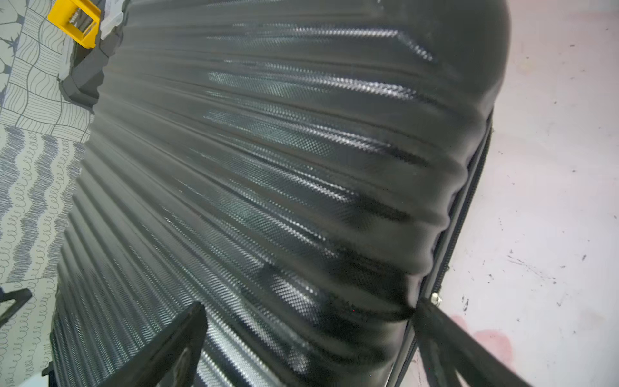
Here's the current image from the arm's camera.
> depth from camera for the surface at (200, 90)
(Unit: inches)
5.4 inches or so.
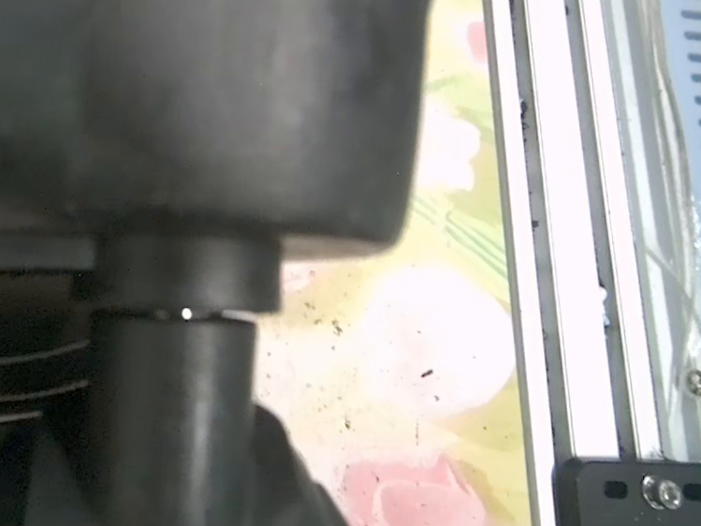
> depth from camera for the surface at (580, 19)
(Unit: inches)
14.2 inches or so.
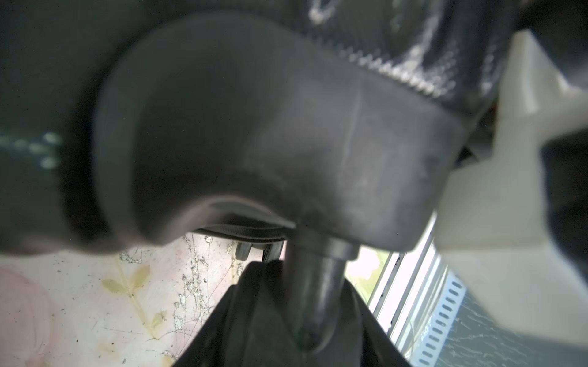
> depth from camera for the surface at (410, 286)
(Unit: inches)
11.2 inches or so.
